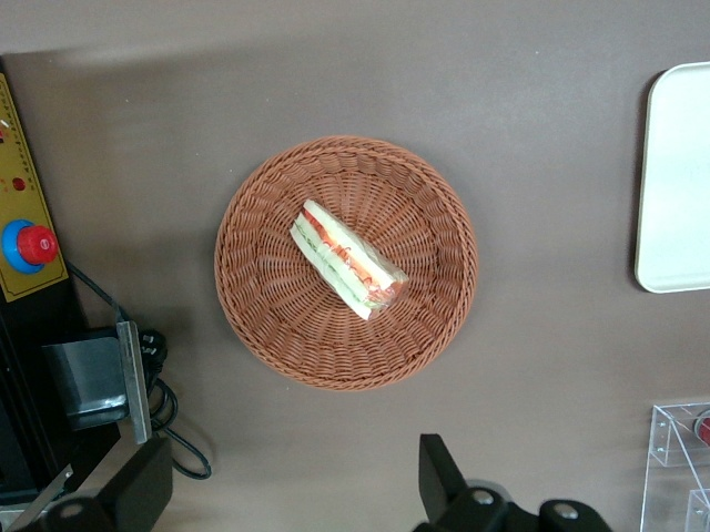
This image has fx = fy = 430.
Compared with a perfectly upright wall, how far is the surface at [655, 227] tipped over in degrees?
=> 89
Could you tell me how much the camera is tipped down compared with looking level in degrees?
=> 76
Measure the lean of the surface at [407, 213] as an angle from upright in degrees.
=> 80
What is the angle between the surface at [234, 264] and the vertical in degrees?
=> 27
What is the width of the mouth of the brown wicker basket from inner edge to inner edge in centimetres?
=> 27.2
